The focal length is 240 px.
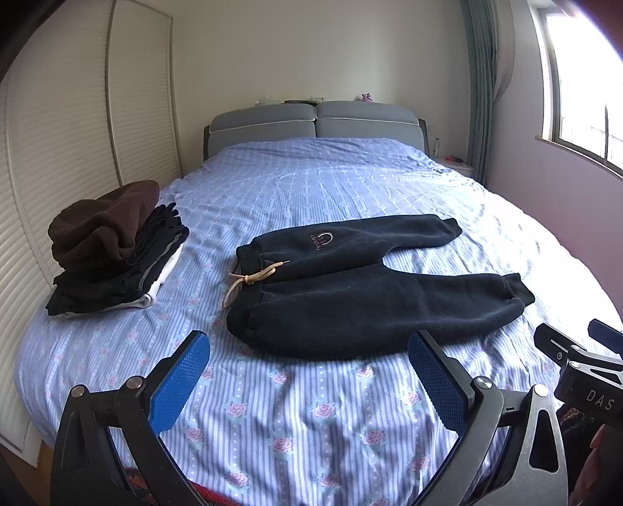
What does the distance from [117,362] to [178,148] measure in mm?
2363

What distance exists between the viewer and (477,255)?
43.4 cm

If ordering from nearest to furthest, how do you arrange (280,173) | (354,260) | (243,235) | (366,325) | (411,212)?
(366,325) → (354,260) → (243,235) → (411,212) → (280,173)

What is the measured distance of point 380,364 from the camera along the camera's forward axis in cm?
26.6

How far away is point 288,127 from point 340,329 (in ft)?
5.83

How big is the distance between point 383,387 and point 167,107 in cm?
253.9

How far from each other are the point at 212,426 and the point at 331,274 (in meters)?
0.28

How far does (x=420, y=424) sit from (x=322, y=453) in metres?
0.11

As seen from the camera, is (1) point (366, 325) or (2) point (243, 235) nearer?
(1) point (366, 325)

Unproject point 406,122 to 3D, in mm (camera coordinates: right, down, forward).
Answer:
(803, -1174, 1601)

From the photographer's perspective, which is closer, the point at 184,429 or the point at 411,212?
the point at 184,429

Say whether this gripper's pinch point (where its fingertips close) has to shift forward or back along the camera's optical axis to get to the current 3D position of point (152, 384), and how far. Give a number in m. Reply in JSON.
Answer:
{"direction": "back", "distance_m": 0.068}

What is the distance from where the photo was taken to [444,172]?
41.89 inches

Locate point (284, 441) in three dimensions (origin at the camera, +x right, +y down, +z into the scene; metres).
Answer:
(-0.026, 0.186, 0.199)

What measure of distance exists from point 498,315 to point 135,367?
549 mm

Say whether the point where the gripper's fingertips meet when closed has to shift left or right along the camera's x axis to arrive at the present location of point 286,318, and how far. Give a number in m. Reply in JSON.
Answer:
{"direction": "left", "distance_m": 0.029}

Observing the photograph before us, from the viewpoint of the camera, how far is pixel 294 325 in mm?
290

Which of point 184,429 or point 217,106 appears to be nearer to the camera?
point 184,429

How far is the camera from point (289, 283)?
1.195 ft

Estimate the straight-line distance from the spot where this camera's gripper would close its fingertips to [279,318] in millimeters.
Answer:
172

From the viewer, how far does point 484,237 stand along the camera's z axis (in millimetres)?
490

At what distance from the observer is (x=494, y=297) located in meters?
0.32

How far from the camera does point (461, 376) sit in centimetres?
6.6

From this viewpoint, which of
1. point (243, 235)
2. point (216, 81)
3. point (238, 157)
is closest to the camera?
point (243, 235)

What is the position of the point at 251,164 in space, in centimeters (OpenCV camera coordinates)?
(-32.4, -56.0, 122.3)

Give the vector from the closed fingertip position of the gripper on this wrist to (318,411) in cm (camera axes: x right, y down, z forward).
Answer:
(1.0, 12.6, 9.5)

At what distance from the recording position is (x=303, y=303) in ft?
1.04
